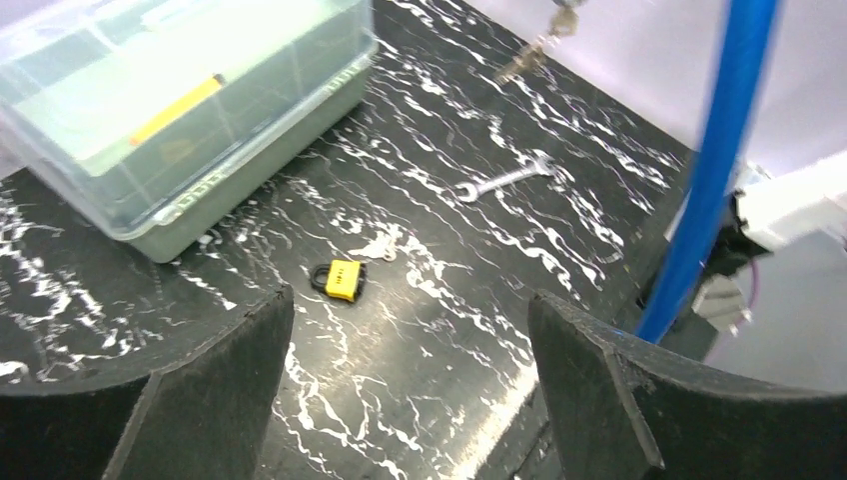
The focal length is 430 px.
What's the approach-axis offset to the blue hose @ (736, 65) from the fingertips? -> 3 cm
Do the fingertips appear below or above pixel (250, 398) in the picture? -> above
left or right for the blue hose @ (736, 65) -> right
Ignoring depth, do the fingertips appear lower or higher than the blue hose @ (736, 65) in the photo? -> lower
